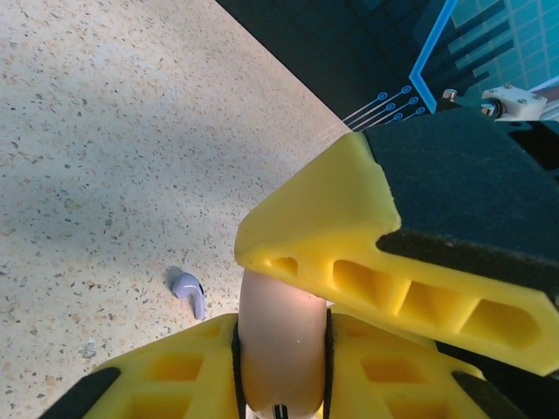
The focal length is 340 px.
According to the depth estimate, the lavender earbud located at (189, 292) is 21.5 cm from the camera.
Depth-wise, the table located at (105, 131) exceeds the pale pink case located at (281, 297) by 14.9 cm.
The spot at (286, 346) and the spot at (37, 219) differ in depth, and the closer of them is the spot at (286, 346).
